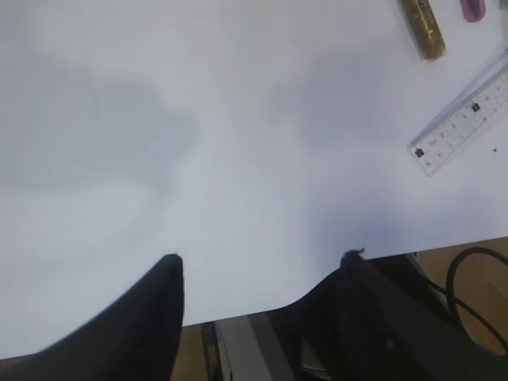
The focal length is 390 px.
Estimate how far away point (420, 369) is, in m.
0.067
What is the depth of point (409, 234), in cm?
29.0
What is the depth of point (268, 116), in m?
0.260
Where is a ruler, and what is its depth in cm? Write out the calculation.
Position in the image: (480, 106)
Endpoints: (455, 100), (484, 131)
Size in the image = sqrt((484 - 455)**2 + (131 - 100)**2) = 42 px
True size ~ 3.2 cm
Distance from the camera = focal length * true size / size in the image = 390 * 3.2 / 42 = 29.7 cm
